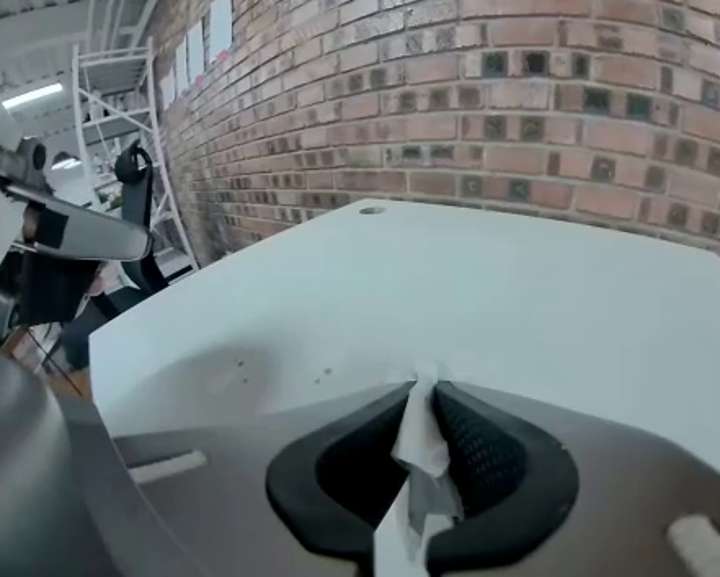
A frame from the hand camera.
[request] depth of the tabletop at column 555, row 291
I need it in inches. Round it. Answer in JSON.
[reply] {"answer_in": 8}
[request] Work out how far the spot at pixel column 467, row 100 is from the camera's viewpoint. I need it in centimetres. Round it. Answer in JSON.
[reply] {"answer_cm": 36}
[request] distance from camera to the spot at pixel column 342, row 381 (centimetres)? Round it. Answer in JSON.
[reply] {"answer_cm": 17}
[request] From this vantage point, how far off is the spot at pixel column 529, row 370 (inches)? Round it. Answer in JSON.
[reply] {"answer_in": 6}
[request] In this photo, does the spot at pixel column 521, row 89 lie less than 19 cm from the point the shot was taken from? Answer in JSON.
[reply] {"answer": false}
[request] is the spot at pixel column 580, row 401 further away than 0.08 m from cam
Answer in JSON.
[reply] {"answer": true}
